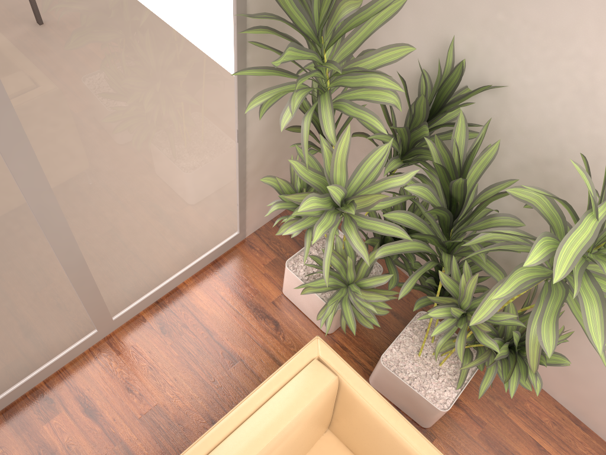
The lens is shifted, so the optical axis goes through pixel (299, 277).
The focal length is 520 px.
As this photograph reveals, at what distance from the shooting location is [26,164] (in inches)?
71.6

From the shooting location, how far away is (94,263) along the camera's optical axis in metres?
2.46

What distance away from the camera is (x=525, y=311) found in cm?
251

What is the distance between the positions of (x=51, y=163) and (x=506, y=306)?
1.84 metres

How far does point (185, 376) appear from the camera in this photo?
2895 millimetres

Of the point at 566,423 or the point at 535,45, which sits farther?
the point at 566,423

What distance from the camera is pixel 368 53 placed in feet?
5.91

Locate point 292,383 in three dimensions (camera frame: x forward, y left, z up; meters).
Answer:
(2.07, 0.03, -0.42)

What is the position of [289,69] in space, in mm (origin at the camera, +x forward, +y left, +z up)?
(2567, 46, 1024)

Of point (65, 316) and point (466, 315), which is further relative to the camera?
point (65, 316)

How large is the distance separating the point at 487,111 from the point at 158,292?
78.4 inches

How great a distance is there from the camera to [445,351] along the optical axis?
260 cm

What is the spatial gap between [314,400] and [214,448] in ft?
1.37

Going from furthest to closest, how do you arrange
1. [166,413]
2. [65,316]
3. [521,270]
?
[166,413] → [65,316] → [521,270]

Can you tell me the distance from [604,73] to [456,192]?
0.63m

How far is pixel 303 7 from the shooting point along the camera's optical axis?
1805mm

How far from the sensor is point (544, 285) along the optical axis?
1.68 m

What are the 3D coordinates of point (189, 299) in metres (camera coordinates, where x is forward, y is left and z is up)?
(3.15, 0.66, -0.13)

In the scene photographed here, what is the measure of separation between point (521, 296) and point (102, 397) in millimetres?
2286

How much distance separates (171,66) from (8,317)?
128 cm

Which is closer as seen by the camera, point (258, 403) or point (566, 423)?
point (258, 403)

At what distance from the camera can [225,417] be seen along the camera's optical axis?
6.56 feet

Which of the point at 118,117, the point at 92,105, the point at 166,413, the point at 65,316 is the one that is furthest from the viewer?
the point at 166,413
